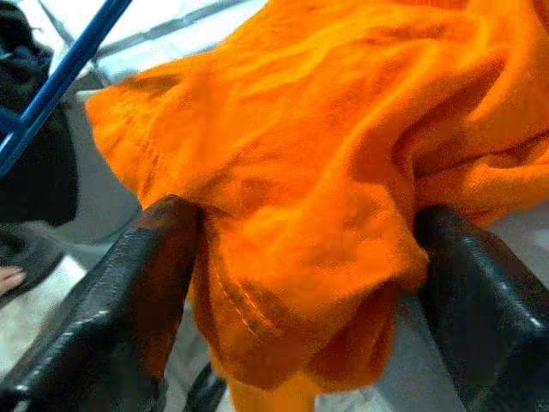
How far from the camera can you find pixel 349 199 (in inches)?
2.91

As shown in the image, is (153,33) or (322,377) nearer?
(322,377)

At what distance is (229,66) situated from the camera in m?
0.108

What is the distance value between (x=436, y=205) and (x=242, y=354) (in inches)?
2.33

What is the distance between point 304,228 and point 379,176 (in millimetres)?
22

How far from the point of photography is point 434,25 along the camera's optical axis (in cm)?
9.6

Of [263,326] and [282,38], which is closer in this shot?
[263,326]

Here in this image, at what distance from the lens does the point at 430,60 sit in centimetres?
8.7

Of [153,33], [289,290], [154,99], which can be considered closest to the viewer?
[289,290]

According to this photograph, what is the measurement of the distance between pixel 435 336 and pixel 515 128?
0.184ft

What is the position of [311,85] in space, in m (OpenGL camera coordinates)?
(0.010, 0.031, -0.092)

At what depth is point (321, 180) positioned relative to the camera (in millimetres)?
79

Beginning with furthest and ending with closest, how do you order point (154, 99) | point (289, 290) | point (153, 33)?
point (153, 33), point (154, 99), point (289, 290)

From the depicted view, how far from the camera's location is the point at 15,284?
999mm

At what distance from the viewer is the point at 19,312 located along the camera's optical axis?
0.995m

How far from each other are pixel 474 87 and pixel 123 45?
0.624 ft

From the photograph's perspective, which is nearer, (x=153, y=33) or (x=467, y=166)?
(x=467, y=166)

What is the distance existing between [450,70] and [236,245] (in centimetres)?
6.8

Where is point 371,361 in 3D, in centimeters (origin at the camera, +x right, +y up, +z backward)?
(2.2, -3.7, -7.9)

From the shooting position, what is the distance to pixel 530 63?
87 millimetres

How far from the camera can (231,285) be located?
8.0cm

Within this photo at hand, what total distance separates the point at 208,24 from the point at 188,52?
25 millimetres

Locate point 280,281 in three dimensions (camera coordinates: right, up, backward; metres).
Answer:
(0.001, -0.017, -0.072)
